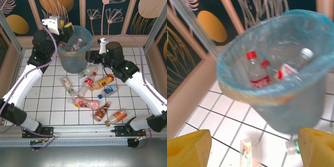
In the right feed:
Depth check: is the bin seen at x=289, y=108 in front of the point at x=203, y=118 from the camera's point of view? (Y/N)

Y

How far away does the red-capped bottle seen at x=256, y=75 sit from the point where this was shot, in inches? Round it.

approx. 17 inches

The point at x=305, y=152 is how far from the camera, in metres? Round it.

approx. 0.08 metres

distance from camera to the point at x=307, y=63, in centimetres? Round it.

approx. 41 centimetres

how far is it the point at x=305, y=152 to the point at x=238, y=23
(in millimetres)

approx. 612 millimetres

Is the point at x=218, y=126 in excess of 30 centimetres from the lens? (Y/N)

Y

